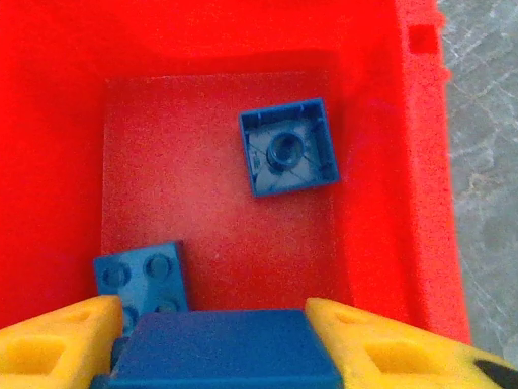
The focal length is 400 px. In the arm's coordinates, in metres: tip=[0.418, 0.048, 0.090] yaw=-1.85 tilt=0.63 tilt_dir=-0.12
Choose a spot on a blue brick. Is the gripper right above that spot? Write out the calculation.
Blue brick: pixel (222, 376)
Spot straight below the gripper: (217, 317)
Offset right in the image ~ 0.005 m
Offset up in the image ~ -0.002 m
Image right, in the arm's axes = (cos(yaw), sin(yaw)) = (cos(-1.85), sin(-1.85)) = (-0.276, -0.961)
Image up, in the arm's axes = (-sin(yaw), cos(yaw)) = (0.961, -0.276)
Move = offset right * image right + offset up * image up = 0.005 * (-0.276, -0.961) + (-0.002) * (0.961, -0.276) = (-0.003, -0.004) m
New position = tip + move = (0.418, 0.048) + (-0.003, -0.004) = (0.415, 0.044) m
Distance to move = sqrt((-0.003)**2 + (-0.004)**2) = 0.005 m
Lined up (within 0.02 m)? 0.005 < 0.02, so yes
